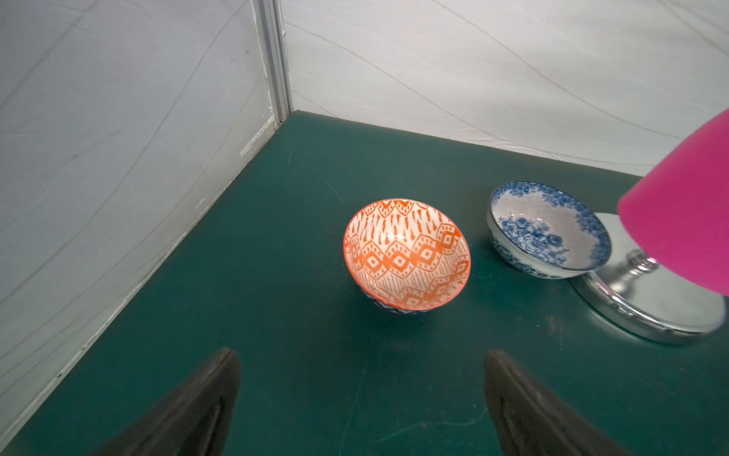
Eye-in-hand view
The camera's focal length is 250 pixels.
What depth would a depth sensor at the camera report for the blue-and-white bowl near (548,229) in centimeters? -> 29.2 cm.
For this image, determine the depth of the orange patterned bowl near (406,256). I need it in centimeters. -> 26.5 cm.
What's the distance from my viewpoint to the point at (264,317) in centimeters? -> 24.2 cm.
Depth reading at the point at (336,303) in centimeters? -> 25.6 cm.
How far off is the point at (142,167) from whoever took this picture in centimeters? -> 27.4 cm.
